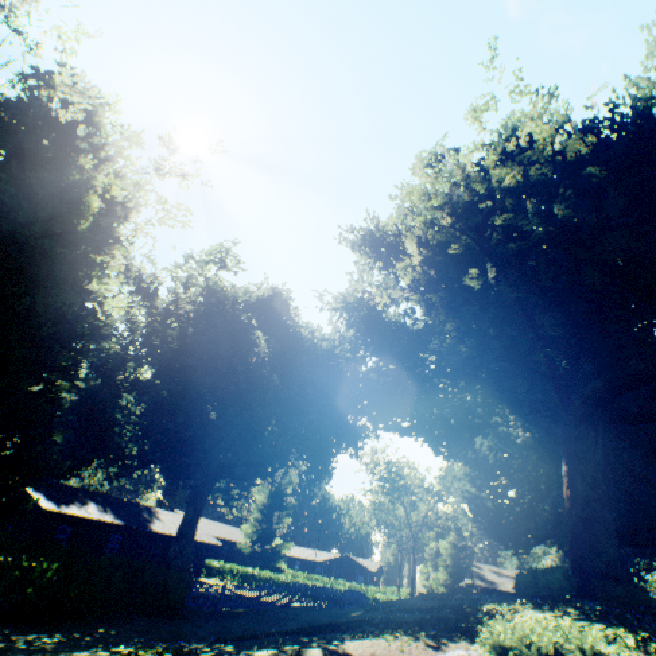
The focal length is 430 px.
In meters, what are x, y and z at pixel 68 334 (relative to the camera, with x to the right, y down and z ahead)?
(-12.84, 0.39, 21.50)

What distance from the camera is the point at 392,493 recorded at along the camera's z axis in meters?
53.8

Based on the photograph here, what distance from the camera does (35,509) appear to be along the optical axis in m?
32.2

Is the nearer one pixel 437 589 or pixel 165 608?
pixel 165 608

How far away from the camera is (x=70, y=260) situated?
15.6m

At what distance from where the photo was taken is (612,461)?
3339 cm

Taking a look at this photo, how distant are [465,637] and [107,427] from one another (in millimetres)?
30252

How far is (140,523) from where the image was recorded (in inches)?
1538

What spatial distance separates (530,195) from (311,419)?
25955 millimetres

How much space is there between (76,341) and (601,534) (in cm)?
2979

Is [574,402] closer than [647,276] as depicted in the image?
No

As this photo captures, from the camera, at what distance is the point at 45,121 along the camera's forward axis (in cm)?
2192

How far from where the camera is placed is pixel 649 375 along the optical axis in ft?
77.0

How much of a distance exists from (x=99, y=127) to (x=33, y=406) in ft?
48.9

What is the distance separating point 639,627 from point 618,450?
22816 mm

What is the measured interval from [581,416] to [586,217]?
13115 mm

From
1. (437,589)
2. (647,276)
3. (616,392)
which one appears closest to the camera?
(647,276)

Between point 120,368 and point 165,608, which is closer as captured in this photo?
point 165,608

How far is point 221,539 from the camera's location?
2394 inches

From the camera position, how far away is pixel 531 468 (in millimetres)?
39660

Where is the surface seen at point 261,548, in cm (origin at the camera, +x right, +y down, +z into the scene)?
(-1019, 3418, 6559)

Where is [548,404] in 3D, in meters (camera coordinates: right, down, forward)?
(13.49, 4.76, 25.99)

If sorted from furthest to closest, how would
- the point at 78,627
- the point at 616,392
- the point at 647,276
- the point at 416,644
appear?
the point at 616,392 → the point at 647,276 → the point at 78,627 → the point at 416,644
